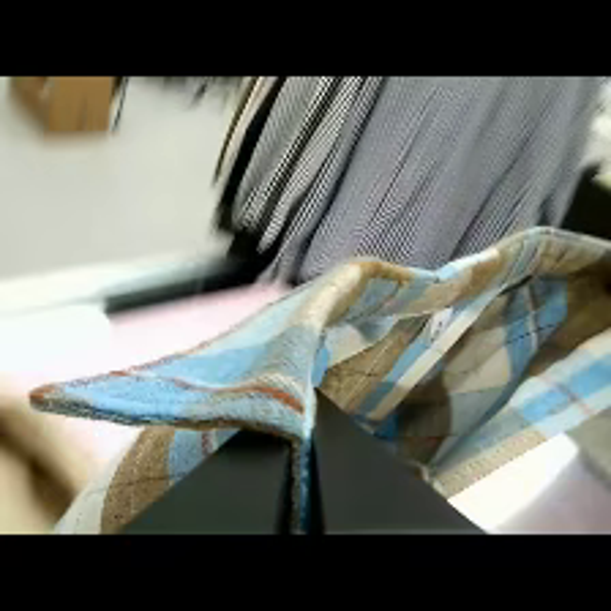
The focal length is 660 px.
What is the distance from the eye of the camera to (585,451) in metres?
1.094

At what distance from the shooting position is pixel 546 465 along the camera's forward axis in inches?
41.26

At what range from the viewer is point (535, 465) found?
1042 mm
